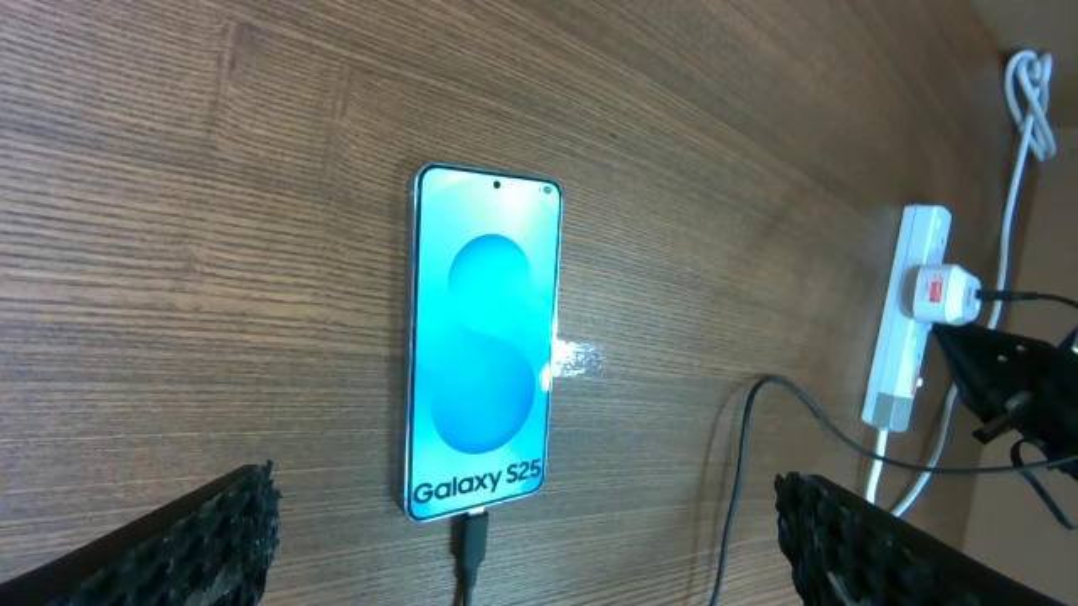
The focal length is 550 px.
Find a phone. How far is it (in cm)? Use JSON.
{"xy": [484, 211], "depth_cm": 22.4}
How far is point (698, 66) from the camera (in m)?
0.303
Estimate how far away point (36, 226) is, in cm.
14.9
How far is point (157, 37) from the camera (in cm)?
16.0
